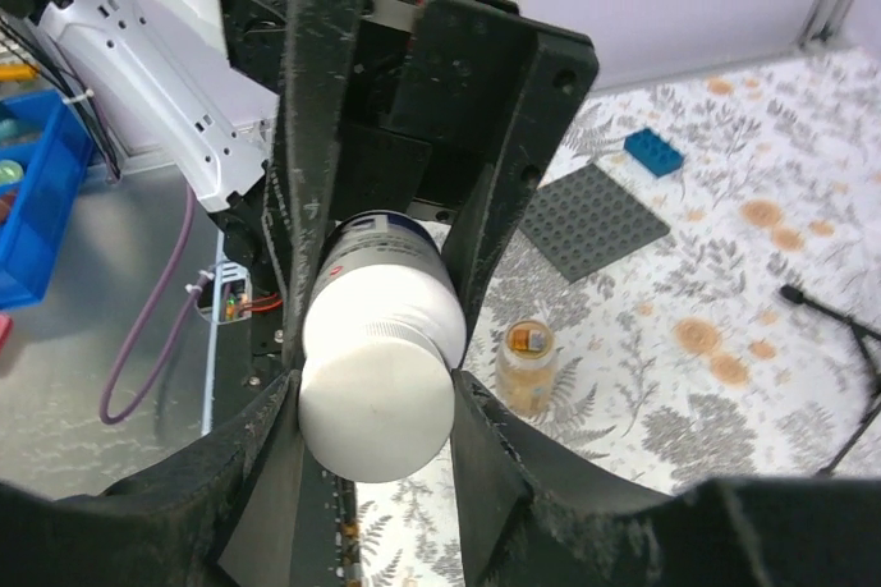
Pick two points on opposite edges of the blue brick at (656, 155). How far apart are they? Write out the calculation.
True size: about 6.6 cm
Opposite edges: (632, 135), (674, 170)
Size in pixels = sqrt((674 - 632)^2 + (170 - 135)^2) = 55 px
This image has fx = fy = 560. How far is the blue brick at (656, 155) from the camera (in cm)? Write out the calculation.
Depth = focal length * true size / size in pixels = 560 * 6.6 / 55 = 67.2 cm
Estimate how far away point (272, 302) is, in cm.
60.5
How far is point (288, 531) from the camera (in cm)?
12.1
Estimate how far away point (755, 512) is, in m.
0.03
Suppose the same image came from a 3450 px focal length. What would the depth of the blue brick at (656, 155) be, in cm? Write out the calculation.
Depth = focal length * true size / size in pixels = 3450 * 6.6 / 55 = 414.0 cm
